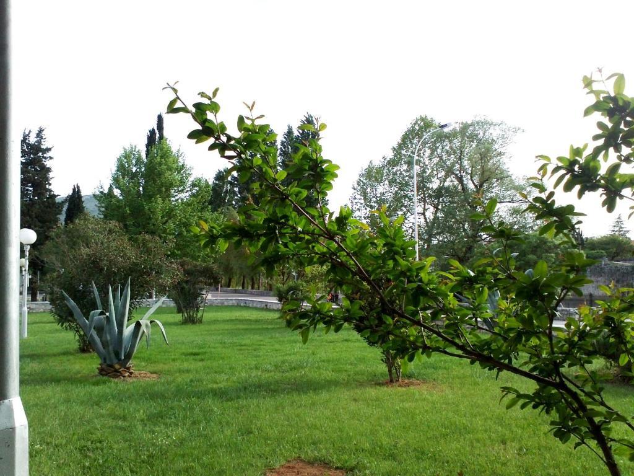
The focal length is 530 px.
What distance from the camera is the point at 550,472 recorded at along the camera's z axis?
3953 millimetres

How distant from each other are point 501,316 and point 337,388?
5097mm

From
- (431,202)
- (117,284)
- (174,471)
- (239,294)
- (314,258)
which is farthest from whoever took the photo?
(239,294)

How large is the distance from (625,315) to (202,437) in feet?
13.1

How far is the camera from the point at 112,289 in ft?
39.4

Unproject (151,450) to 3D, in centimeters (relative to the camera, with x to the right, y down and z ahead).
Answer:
(-143, 184, 459)

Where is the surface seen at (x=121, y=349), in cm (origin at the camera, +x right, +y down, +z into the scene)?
(-313, 179, 846)

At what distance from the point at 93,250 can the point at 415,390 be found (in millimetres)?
8378

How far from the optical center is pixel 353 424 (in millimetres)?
5254

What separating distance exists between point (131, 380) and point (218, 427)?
3.41m

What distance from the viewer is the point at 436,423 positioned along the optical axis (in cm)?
525

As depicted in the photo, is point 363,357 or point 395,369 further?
point 363,357

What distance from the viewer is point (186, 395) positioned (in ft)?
22.4

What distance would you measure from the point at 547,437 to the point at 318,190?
157 inches

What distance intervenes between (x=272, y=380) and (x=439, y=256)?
721 inches

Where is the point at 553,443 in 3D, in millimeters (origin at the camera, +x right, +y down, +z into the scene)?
(2066, 1790, 4613)

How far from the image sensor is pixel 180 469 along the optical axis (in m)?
4.13

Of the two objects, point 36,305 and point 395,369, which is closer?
point 395,369

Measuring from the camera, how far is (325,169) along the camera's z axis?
1.99 metres

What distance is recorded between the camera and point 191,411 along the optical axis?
593 centimetres

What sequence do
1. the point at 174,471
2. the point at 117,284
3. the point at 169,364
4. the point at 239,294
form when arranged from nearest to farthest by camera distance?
1. the point at 174,471
2. the point at 169,364
3. the point at 117,284
4. the point at 239,294

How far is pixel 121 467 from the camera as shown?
4203mm

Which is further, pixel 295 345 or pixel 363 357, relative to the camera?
pixel 295 345
